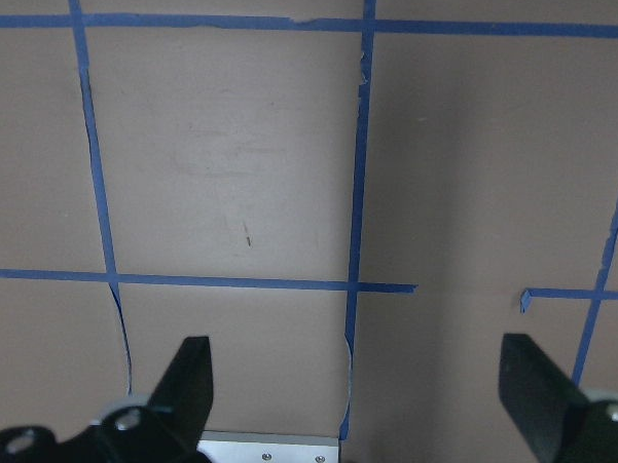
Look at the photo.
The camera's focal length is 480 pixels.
Can you tell if the spot at (496, 69) is closer to the camera than the spot at (492, 352)? Yes
Is the spot at (123, 195) more distant from the camera than 8.4 in? Yes
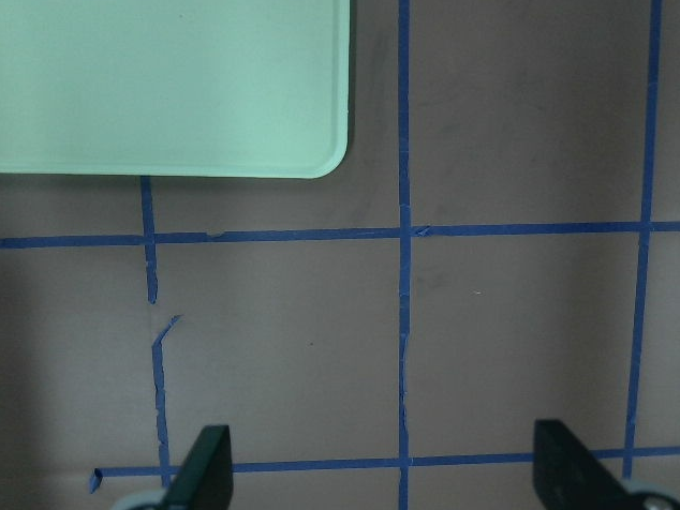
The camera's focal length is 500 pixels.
Is the spot at (603, 425) more distant from the camera than 11 in? Yes
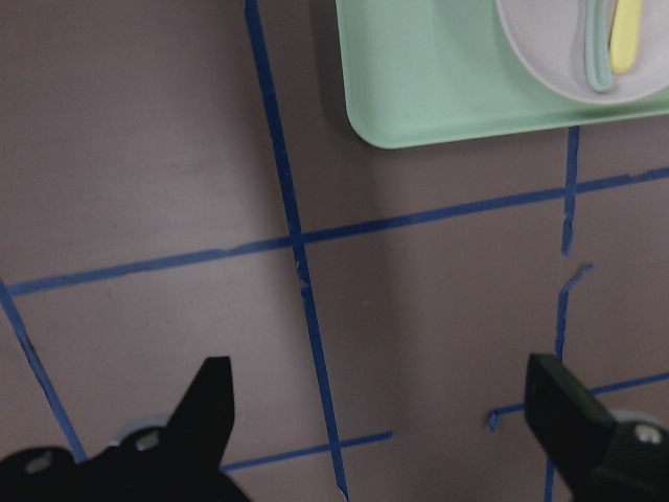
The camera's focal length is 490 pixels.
Is the spot at (229, 95) more distant from the camera than 30 in? No
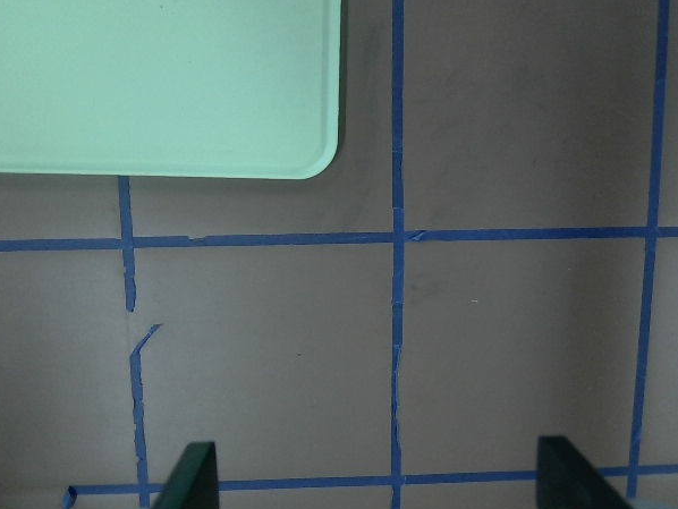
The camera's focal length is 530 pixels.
Is the spot at (352, 387) more distant from the camera than 40 in? No
